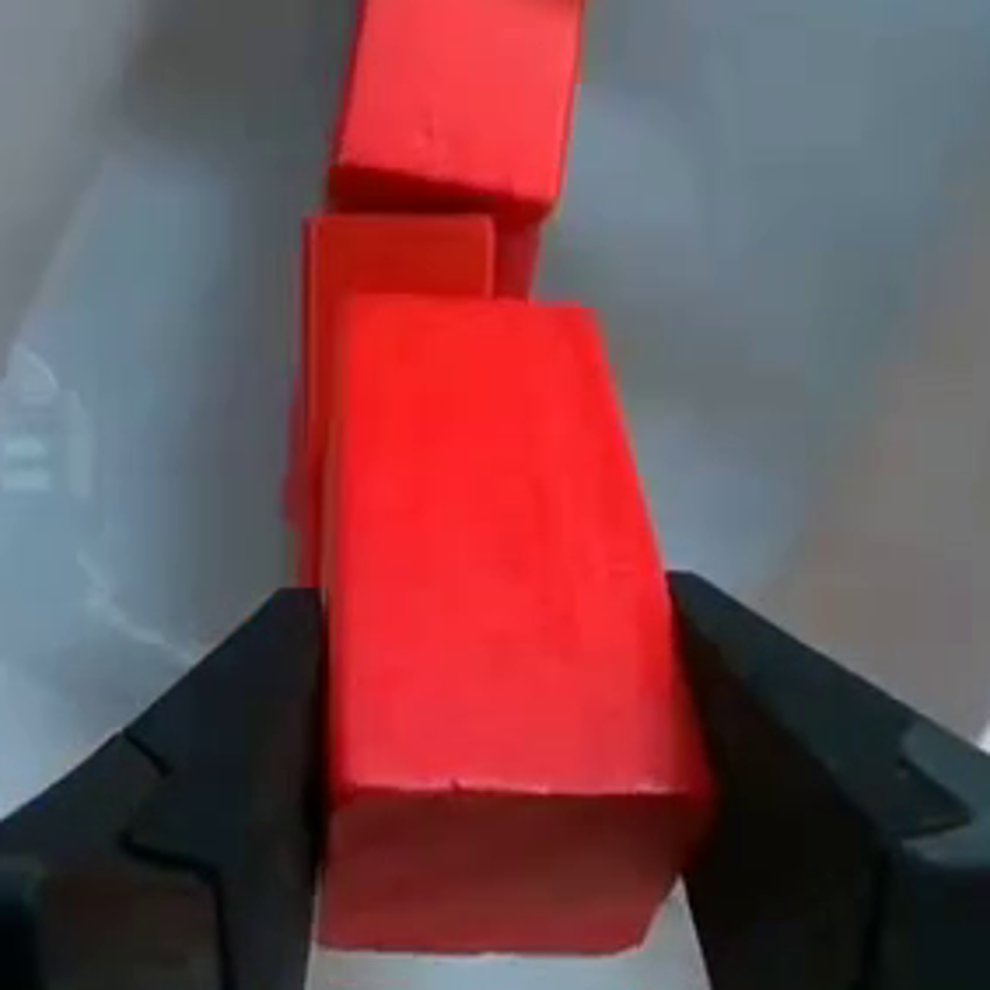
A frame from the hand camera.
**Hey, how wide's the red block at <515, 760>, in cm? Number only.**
2.8

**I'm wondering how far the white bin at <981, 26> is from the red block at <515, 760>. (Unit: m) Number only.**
0.156

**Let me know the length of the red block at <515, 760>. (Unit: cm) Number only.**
6.4

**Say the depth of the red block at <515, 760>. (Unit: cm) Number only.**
8.2

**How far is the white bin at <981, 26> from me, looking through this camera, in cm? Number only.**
17.7

